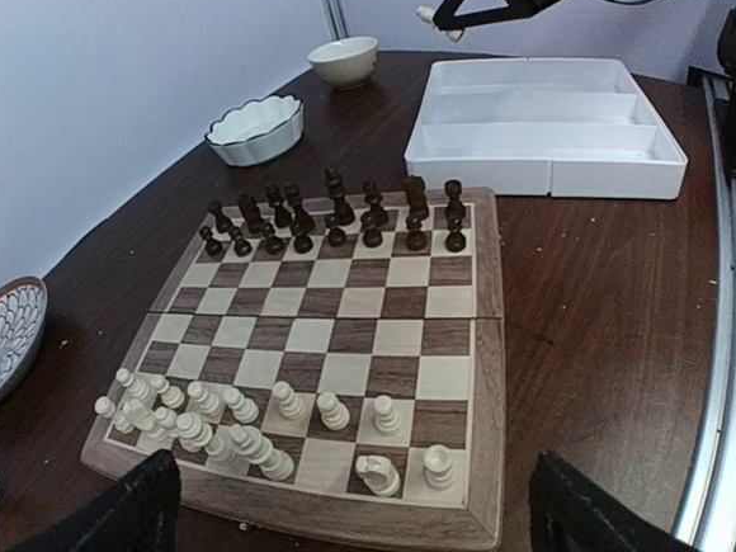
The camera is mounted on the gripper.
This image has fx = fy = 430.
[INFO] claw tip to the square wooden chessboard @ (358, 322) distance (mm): 194
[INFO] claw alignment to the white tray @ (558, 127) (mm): right: 211, then up: 50
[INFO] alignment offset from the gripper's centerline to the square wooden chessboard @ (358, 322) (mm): right: 1, then down: 70
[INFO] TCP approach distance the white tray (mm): 357
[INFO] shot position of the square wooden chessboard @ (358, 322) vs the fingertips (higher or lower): higher
